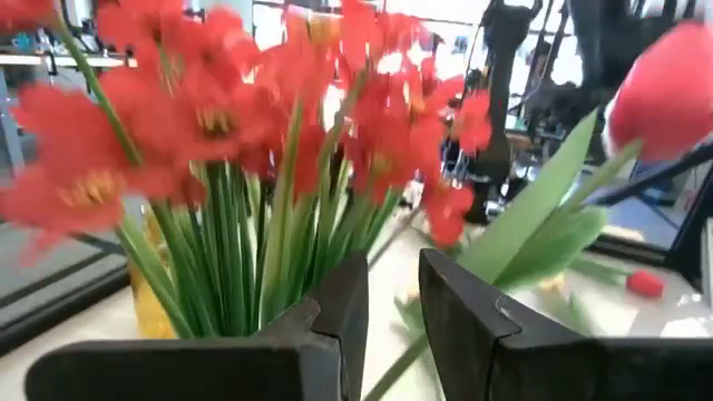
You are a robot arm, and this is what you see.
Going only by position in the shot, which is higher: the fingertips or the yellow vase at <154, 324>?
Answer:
The fingertips
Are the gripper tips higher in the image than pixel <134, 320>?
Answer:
Yes
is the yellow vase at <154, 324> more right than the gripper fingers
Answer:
No
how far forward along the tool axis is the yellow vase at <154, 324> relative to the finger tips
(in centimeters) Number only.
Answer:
19.0
